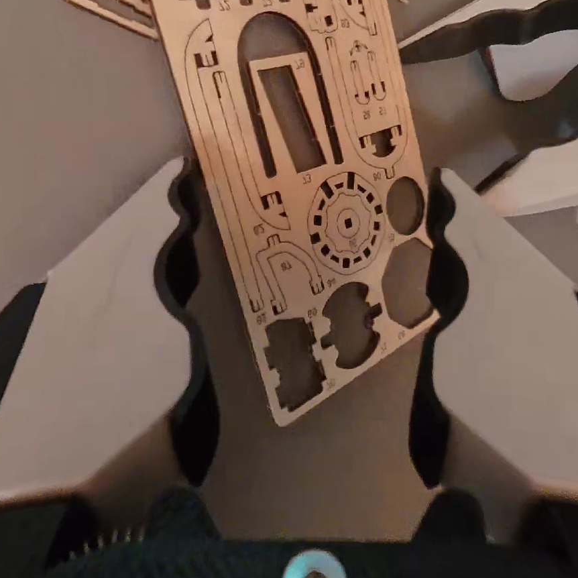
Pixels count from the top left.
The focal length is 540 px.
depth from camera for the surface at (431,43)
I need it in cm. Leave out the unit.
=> 18.3
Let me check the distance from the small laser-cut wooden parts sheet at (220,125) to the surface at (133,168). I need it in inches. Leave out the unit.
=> 1.1
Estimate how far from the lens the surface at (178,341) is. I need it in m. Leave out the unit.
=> 0.084
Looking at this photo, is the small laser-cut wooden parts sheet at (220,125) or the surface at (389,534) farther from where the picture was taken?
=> surface at (389,534)
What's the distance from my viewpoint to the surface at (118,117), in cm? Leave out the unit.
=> 14.5
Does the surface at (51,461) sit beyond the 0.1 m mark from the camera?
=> No
